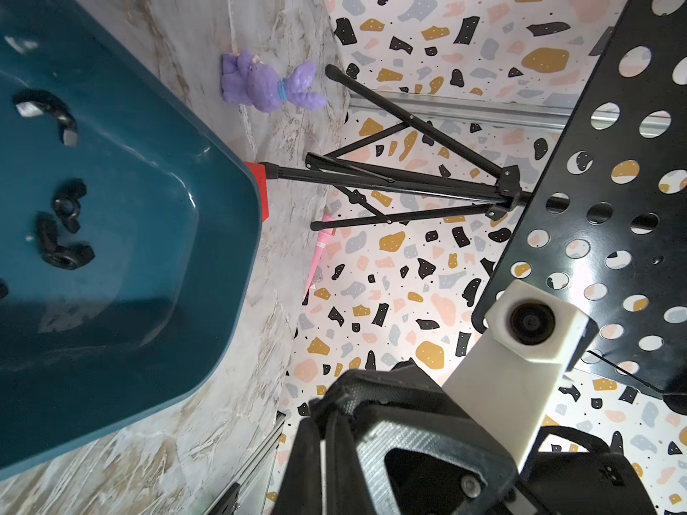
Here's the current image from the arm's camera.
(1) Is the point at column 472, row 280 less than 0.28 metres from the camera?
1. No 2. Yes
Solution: 1
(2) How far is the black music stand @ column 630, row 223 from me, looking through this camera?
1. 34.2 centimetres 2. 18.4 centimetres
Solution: 1
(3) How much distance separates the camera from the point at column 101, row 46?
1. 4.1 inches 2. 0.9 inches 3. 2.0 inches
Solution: 1
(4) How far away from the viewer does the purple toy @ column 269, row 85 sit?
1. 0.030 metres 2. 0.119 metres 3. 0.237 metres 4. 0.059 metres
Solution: 3
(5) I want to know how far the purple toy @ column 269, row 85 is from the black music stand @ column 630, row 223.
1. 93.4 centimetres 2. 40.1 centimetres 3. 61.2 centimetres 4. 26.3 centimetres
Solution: 2
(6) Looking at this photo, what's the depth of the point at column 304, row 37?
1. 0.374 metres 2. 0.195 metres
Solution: 1
